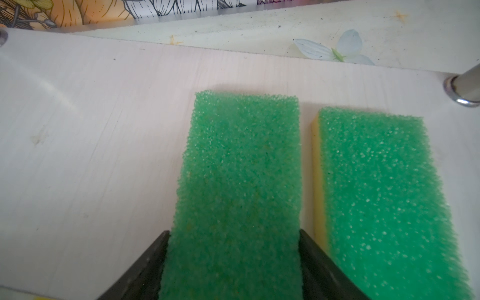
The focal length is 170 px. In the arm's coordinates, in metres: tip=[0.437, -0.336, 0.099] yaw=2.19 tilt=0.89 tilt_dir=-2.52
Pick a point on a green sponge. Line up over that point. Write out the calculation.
Green sponge: at (384, 231)
Spot straight below the gripper: (232, 242)
Error right in the image ≈ 0.082 m
Error up in the image ≈ 0.004 m
Image right, in the arm's axes = (cos(yaw), sin(yaw)) = (cos(2.19), sin(2.19)) = (-0.580, 0.814)
Image up, in the arm's axes = (-sin(yaw), cos(yaw)) = (-0.814, -0.580)
Move = error right × image right + error up × image up = 0.082 × (-0.580, 0.814) + 0.004 × (-0.814, -0.580) = (-0.051, 0.064) m
Goal = tip + move = (0.437, -0.336) + (-0.051, 0.064) = (0.386, -0.272) m
Distance to move = √((-0.051)² + 0.064²) = 0.082 m
Lined up before the move (within 0.02 m)? 0.082 ≥ 0.02, so no
